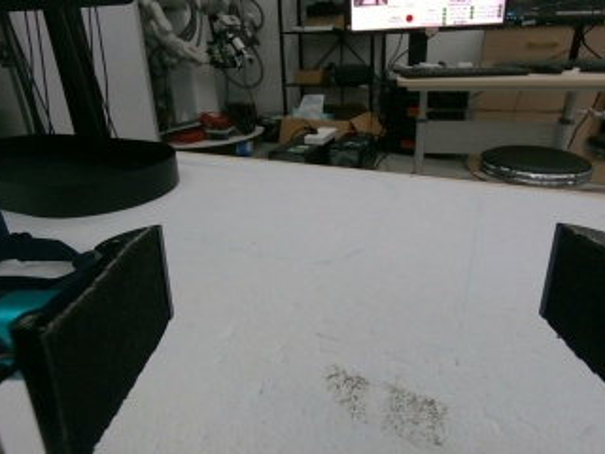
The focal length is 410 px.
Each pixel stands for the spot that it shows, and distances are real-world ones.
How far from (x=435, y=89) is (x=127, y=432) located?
4.426ft

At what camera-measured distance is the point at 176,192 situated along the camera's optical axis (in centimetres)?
40.4

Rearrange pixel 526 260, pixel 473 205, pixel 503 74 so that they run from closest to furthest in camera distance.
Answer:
pixel 526 260, pixel 473 205, pixel 503 74

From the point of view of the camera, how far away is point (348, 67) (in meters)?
2.995

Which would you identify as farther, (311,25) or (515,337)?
(311,25)

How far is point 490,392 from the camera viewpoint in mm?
164

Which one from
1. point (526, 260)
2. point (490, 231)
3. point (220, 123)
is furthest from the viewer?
point (220, 123)

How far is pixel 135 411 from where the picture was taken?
16.4cm

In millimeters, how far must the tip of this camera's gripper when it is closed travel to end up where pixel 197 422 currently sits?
97

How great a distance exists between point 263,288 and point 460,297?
0.111 meters

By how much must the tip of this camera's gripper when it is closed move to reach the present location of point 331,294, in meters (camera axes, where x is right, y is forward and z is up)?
(0.006, 0.122, -0.032)

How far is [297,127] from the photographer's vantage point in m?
2.712

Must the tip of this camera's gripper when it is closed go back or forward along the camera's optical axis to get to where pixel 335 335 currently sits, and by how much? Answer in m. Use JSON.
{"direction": "forward", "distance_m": 0.089}

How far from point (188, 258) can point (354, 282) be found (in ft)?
0.376

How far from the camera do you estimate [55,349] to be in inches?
2.14

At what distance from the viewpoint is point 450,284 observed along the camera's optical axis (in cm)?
23.7

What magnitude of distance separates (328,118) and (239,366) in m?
2.764

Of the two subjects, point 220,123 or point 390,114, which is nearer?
point 220,123

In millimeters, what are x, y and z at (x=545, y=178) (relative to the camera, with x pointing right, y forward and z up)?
(682, 1132, 135)

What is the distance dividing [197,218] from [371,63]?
295.1 centimetres

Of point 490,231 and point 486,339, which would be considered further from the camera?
point 490,231

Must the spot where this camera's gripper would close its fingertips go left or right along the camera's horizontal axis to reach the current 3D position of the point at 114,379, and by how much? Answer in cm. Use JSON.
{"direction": "left", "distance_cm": 4.3}

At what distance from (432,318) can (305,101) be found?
2.750 m

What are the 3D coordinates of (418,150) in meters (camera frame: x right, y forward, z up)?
(0.527, 1.848, 0.347)

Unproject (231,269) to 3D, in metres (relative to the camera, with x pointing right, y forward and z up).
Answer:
(-0.045, 0.265, -0.027)

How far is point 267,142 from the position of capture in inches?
115.31

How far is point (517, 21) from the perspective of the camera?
1534mm
